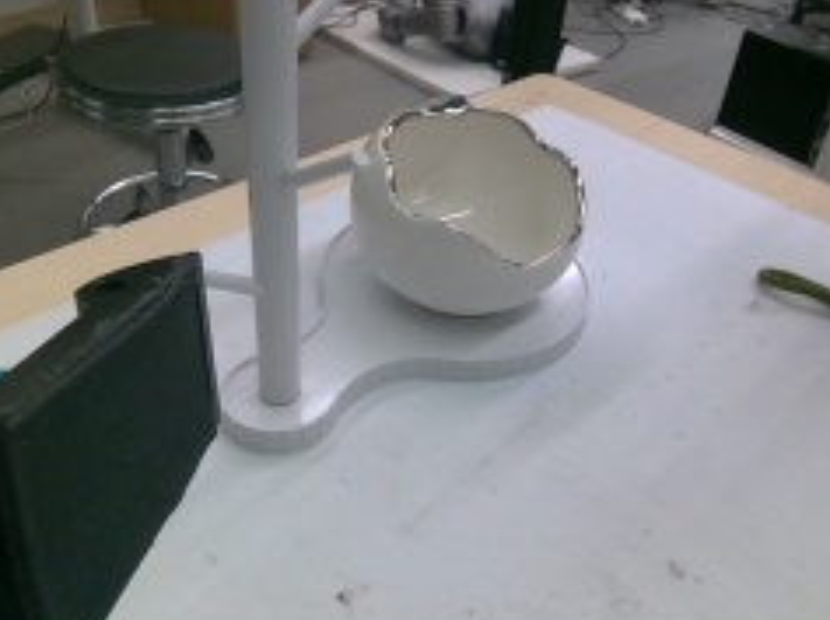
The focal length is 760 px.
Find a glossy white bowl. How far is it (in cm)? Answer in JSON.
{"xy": [464, 190], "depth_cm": 47.7}
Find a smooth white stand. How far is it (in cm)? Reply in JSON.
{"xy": [386, 345], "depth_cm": 42.1}
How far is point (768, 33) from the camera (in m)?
2.214
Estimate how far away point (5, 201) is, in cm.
163.6
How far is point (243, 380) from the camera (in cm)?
38.2
